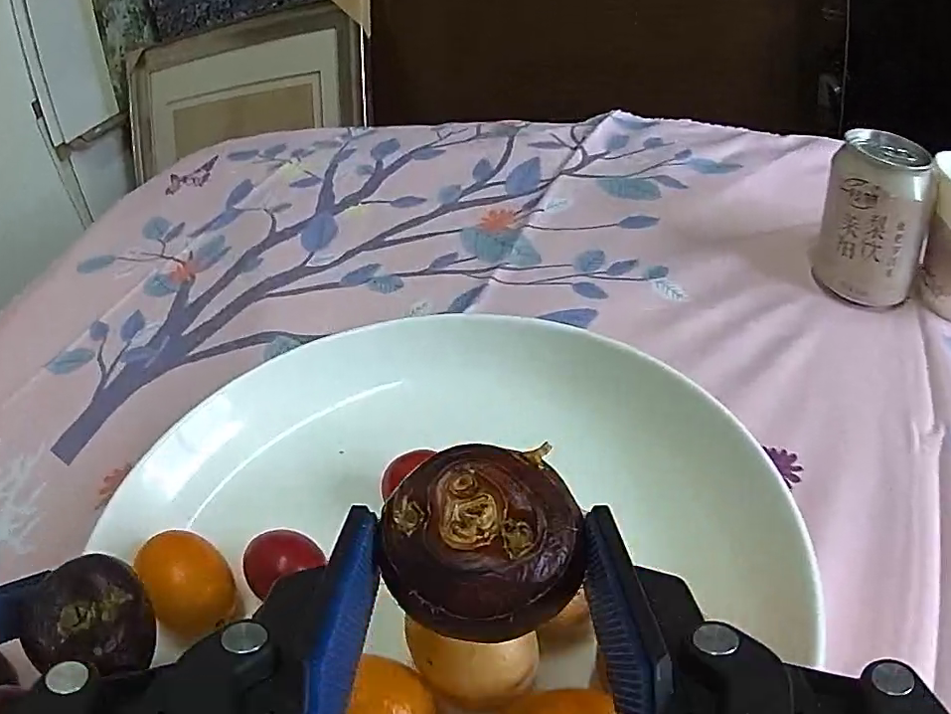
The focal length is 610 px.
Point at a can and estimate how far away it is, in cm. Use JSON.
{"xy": [883, 177], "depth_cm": 25.5}
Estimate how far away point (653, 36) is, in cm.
91.3
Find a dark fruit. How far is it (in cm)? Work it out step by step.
Position in the image: (480, 554)
Edges: (382, 543), (578, 543)
Apparent size = 578 - 382 = 196 px
Actual size ~ 3.7 cm
Distance = focal length * actual size / apparent size = 610 * 3.7 / 196 = 11.5 cm
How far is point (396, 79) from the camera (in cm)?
108.2
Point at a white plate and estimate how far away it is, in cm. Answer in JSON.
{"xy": [298, 438], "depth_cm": 25.7}
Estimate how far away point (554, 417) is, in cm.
25.1
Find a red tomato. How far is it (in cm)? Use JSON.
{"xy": [276, 554], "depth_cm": 19.0}
